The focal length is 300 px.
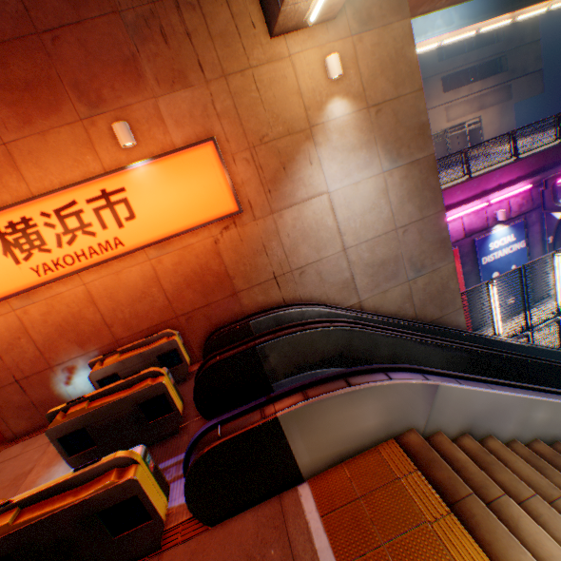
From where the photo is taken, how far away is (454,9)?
52.0ft

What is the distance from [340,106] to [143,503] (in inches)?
317

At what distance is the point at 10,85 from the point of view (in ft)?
18.9

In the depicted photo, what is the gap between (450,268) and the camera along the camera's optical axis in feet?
28.5

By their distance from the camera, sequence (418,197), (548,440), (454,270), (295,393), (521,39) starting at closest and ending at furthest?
(295,393)
(548,440)
(418,197)
(454,270)
(521,39)

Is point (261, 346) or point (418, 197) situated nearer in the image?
point (261, 346)

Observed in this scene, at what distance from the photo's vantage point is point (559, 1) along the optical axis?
17599 millimetres

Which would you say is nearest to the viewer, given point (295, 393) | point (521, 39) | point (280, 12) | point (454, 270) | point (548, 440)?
point (295, 393)

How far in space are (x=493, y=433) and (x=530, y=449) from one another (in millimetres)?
669

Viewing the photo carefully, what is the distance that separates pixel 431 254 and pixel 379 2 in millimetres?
6009

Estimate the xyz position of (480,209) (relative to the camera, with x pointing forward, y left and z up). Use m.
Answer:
(13.32, -8.77, 3.10)

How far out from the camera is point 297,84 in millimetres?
6787

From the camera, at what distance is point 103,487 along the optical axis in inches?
126

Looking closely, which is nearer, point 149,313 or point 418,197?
point 149,313

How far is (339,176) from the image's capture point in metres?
7.43

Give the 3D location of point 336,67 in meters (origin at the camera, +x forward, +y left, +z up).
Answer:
(6.46, -1.18, 4.50)

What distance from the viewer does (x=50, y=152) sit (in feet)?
20.1

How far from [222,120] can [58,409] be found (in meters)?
6.30

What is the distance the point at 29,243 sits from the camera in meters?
6.21

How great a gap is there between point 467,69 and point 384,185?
38062 millimetres

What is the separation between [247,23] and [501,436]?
8.67 metres

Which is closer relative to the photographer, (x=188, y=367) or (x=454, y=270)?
(x=188, y=367)

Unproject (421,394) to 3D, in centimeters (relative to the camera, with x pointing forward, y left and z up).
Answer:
(378, -177, -142)
